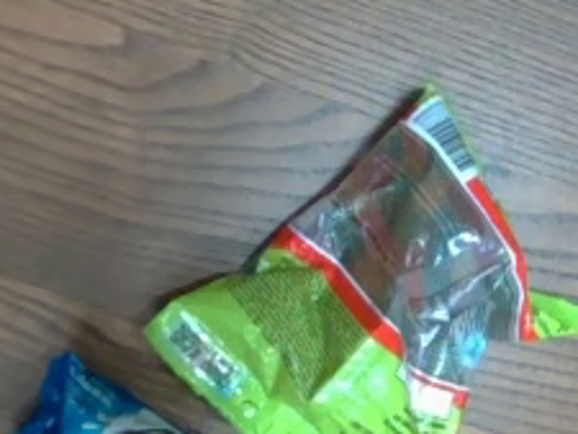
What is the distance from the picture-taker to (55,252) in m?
0.37

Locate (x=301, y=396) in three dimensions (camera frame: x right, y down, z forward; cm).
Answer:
(0.5, 7.5, 34.5)

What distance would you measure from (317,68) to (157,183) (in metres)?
0.09

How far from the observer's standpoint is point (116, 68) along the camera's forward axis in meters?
0.38

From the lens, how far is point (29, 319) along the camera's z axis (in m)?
0.37

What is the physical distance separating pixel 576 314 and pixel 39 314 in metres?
0.24

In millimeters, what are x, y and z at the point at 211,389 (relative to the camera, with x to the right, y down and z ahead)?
(-33, 74, 355)

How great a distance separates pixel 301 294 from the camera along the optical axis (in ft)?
1.15

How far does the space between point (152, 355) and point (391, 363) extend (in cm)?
10.8

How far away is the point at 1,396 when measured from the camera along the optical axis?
14.51 inches

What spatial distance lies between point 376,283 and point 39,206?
15.3 cm

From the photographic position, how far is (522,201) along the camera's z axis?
389 mm

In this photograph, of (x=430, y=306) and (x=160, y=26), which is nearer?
(x=430, y=306)

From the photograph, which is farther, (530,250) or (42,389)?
(530,250)

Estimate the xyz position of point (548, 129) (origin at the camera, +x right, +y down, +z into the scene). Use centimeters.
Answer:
(12.0, -4.0, 39.1)

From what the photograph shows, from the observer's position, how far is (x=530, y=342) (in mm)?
388

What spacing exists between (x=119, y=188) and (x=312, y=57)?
0.346 feet

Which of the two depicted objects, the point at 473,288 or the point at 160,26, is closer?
the point at 473,288

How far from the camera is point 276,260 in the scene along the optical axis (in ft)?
1.18

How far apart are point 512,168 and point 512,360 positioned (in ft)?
0.29

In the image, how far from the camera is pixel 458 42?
38.8 cm
